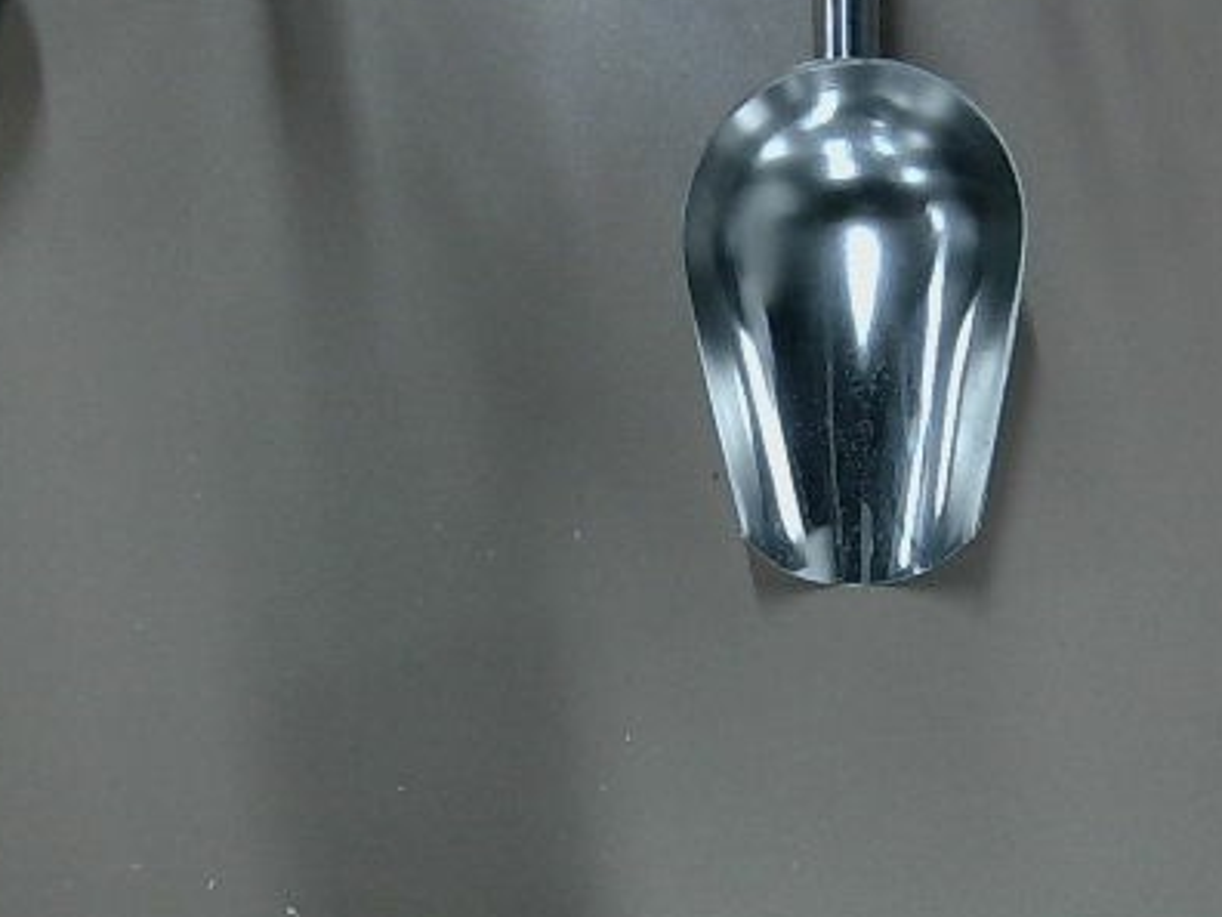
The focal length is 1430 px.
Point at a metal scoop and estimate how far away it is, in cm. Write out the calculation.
Position in the image: (856, 202)
Edge pixels: (695, 180), (1016, 180)
Apparent span = 1016 - 695 = 321 px
Real span ~ 9.0 cm
Depth = focal length * real span / apparent span = 1430 * 9.0 / 321 = 40.1 cm
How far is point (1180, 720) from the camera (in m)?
0.416
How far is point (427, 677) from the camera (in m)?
0.436
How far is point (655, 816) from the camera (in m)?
0.425
